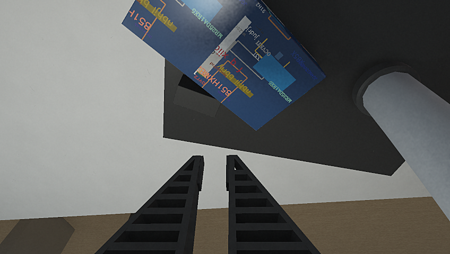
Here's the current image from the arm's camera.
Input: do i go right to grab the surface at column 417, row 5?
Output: yes
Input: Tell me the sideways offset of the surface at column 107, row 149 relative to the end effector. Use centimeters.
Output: Close to 24.8 centimeters left.
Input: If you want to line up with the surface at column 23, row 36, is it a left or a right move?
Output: Left, I think.
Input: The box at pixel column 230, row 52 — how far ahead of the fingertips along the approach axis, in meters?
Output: About 0.196 meters, forward only.
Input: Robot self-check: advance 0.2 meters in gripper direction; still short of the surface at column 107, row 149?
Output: yes
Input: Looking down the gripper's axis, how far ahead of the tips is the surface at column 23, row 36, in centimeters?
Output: Something like 27.2 centimeters.
